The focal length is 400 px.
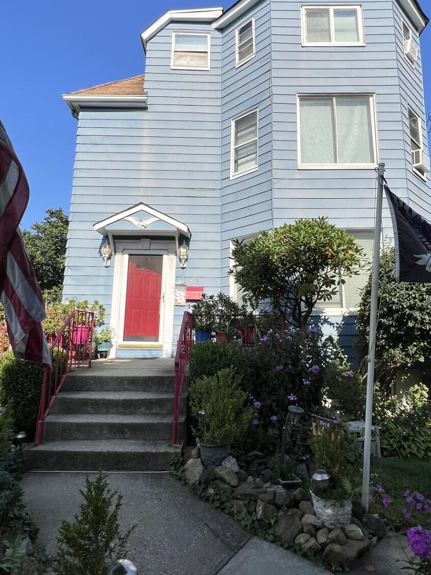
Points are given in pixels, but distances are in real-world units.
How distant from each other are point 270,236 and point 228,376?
347cm

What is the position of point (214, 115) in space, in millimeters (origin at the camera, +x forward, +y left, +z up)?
(10235, 29, 4449)

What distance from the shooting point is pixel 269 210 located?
8.64m

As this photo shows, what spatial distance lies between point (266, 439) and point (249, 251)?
3464mm

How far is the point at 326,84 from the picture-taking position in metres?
9.06

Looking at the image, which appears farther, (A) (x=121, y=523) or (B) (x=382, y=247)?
(B) (x=382, y=247)

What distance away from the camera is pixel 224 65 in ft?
34.4

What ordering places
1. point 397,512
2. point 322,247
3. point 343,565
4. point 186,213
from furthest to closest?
1. point 186,213
2. point 322,247
3. point 397,512
4. point 343,565

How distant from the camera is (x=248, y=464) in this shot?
4.66 m

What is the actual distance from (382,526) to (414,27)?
38.0 ft

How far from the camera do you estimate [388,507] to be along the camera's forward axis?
12.2ft

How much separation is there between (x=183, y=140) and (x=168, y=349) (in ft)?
16.9

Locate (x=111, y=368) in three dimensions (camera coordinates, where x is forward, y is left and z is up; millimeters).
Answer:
(6702, 1700, -1303)

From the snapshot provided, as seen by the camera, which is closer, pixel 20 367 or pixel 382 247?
pixel 20 367

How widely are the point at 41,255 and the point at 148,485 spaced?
2234 centimetres

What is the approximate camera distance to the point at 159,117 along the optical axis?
10.1m

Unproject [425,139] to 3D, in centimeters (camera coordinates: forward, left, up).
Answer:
(982, -521, 369)

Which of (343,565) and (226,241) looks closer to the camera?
(343,565)

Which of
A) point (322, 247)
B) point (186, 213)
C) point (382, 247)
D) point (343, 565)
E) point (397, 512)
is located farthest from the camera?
point (186, 213)

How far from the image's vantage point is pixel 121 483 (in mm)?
4274

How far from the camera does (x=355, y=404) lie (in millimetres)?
6228

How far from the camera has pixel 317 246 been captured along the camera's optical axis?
6923 millimetres

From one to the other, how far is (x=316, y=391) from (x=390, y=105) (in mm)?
6879
